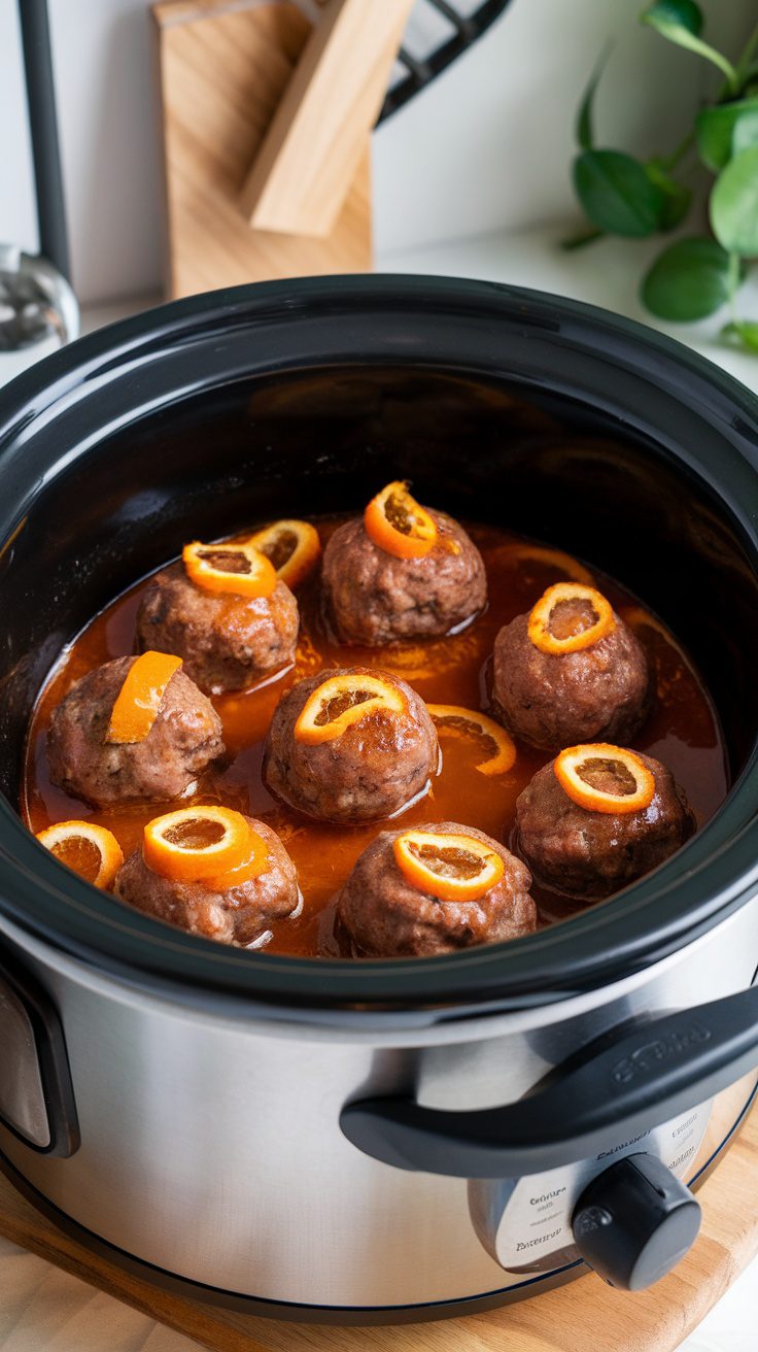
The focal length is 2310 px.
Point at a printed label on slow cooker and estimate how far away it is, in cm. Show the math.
Pixel: (562, 1190)
Endpoints: (494, 1247), (709, 1112)
Apparent span = √((709 − 494)² + (1247 − 1112)²) = 254 px
True span ≈ 7.7 cm
Distance = focal length × true span / apparent span = 2310 × 7.7 / 254 = 70.0 cm
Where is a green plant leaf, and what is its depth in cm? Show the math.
Pixel: (688, 280)
Endpoints: (649, 308), (726, 254)
Apparent span = √((726 − 649)² + (308 − 254)²) = 94 px
True span ≈ 4.6 cm
Distance = focal length × true span / apparent span = 2310 × 4.6 / 94 = 113.0 cm
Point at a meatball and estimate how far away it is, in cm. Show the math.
Pixel: (423, 913)
Endpoints: (337, 905), (533, 904)
Apparent span = √((533 − 337)² + (905 − 904)²) = 196 px
True span ≈ 6.2 cm
Distance = focal length × true span / apparent span = 2310 × 6.2 / 196 = 73.1 cm
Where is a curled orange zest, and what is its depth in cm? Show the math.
Pixel: (447, 865)
Endpoints: (392, 850), (502, 876)
Apparent span = √((502 − 392)² + (876 − 850)²) = 113 px
True span ≈ 3.5 cm
Distance = focal length × true span / apparent span = 2310 × 3.5 / 113 = 71.5 cm
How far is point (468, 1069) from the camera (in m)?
0.650
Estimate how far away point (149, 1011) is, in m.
0.642
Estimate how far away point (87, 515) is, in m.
0.851
